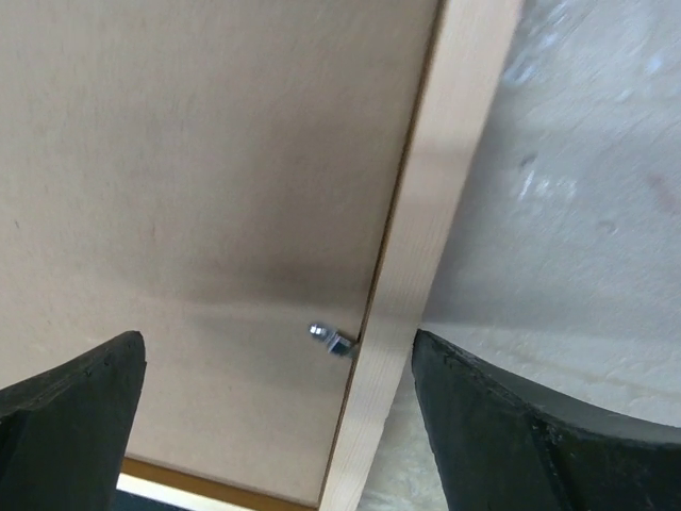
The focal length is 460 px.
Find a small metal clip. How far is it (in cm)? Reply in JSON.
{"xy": [329, 335], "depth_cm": 16.7}
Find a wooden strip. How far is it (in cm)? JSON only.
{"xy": [476, 23], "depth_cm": 10.3}
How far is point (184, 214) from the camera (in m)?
0.155
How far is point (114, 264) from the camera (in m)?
0.173
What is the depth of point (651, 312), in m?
0.140
